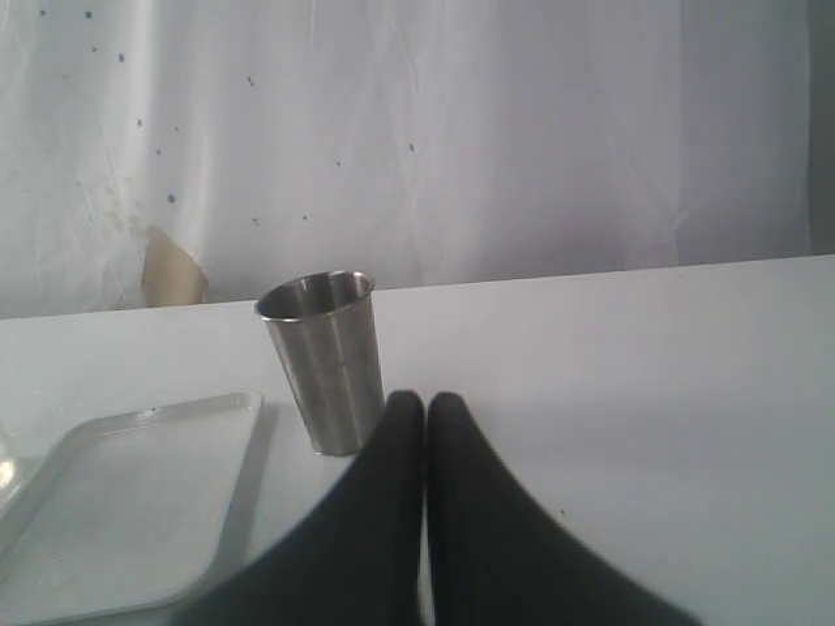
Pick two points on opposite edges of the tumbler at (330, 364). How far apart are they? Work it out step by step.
Real span ~ 6.1 cm
Edge pixels: (289, 381), (376, 345)
Span in pixels = sqrt((376 - 289)**2 + (381 - 345)**2) = 94 px
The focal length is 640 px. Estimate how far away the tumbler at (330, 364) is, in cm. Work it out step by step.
Depth = focal length * real span / span in pixels = 640 * 6.1 / 94 = 41.5 cm
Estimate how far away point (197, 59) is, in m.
0.734
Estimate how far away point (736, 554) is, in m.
0.288
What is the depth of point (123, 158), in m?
0.805
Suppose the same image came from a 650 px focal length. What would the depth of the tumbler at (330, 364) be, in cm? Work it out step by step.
Depth = focal length * real span / span in pixels = 650 * 6.1 / 94 = 42.2 cm
